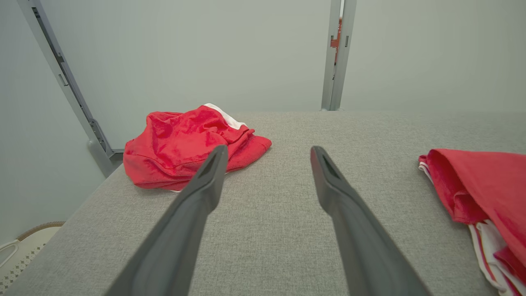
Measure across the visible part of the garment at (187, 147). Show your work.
True span ≈ 19.9 cm
Endpoints: (123, 157), (261, 136)
Apparent span = sqrt((261 - 123)^2 + (157 - 136)^2) = 140 px
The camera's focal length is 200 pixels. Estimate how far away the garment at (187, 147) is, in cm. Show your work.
Distance = focal length * true span / apparent span = 200 * 19.9 / 140 = 28.4 cm
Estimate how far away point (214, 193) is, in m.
0.083
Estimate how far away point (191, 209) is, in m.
0.070
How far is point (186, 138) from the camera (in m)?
0.311
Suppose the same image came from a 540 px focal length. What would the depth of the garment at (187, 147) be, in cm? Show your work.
Distance = focal length * true span / apparent span = 540 * 19.9 / 140 = 76.8 cm
